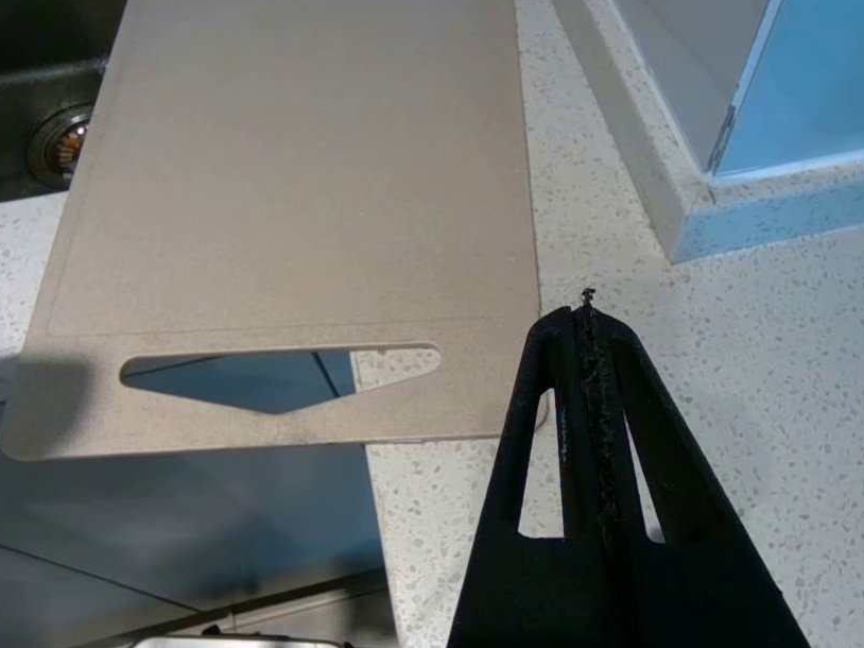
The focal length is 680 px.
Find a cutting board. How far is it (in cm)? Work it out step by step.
Pixel: (297, 216)
Edges: (61, 217), (529, 194)
Size in pixels = √((529 − 61)² + (217 − 194)²) = 469 px
Actual size ≈ 25.0 cm
Depth = focal length × actual size ÷ size in pixels = 680 × 25.0 ÷ 469 = 36.2 cm
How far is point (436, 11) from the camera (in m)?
0.437
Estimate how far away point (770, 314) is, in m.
0.349
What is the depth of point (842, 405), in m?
0.327
